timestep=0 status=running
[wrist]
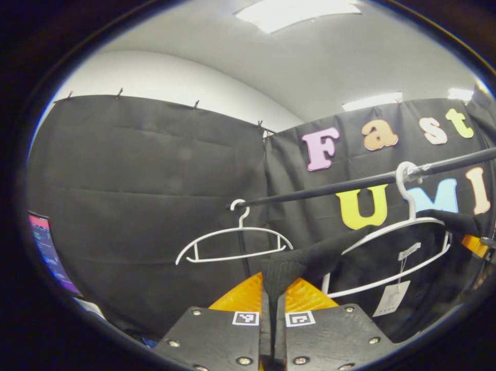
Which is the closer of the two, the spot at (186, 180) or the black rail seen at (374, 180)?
the black rail seen at (374, 180)
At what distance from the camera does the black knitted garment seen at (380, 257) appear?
16.4 centimetres
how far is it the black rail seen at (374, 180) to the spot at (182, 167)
93.6 centimetres
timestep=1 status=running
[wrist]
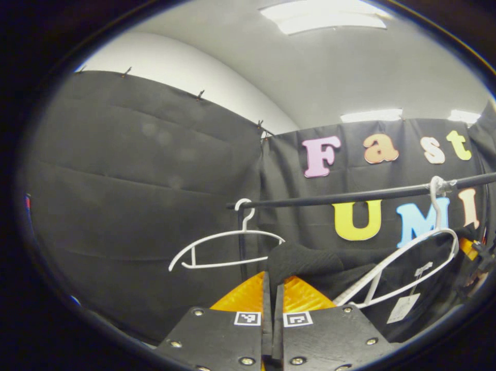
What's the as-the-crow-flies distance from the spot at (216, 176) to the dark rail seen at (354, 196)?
83.9 centimetres
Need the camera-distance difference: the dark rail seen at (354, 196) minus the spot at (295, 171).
-89.3 centimetres
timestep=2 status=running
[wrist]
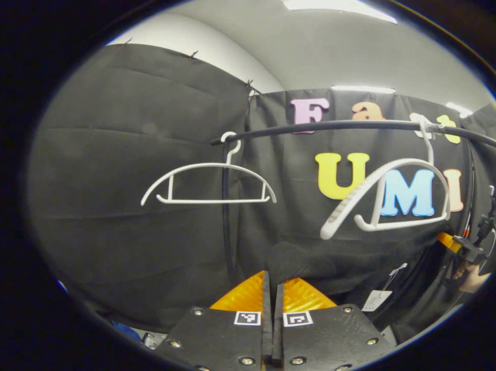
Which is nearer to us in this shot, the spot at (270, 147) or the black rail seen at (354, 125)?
the black rail seen at (354, 125)
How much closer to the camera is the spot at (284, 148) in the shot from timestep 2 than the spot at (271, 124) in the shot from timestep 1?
97.1 centimetres
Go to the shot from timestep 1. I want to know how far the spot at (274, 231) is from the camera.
107.2 centimetres
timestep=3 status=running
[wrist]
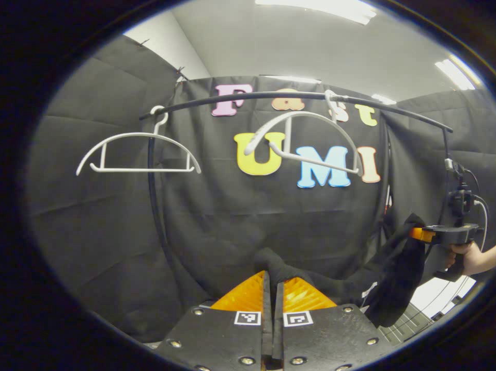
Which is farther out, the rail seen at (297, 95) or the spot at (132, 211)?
the spot at (132, 211)
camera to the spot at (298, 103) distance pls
104.9 centimetres
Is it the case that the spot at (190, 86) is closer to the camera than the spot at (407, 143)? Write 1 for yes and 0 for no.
0
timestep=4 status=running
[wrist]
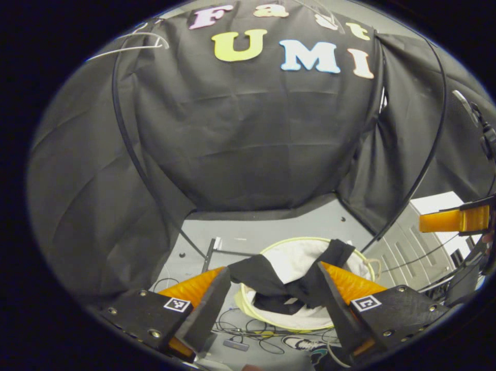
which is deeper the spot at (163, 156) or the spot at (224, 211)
the spot at (224, 211)
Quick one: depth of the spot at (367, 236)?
95.4 centimetres
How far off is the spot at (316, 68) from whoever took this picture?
70.0 centimetres
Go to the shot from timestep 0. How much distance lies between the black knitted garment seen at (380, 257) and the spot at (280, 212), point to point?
98.4 centimetres
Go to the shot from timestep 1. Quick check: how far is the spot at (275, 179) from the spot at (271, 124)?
120.7 centimetres
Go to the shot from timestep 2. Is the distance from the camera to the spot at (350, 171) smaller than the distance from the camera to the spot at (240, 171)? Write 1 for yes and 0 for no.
1
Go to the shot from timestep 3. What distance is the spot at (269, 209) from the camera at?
105.1 centimetres
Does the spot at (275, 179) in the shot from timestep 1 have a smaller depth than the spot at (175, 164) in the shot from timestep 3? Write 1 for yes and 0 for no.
0
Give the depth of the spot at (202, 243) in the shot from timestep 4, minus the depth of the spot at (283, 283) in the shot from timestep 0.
104.6 centimetres
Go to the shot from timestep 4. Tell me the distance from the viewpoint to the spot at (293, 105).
86.5 centimetres
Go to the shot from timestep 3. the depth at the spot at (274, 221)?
104.8 centimetres
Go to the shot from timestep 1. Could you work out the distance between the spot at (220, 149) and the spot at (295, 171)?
54.4 centimetres
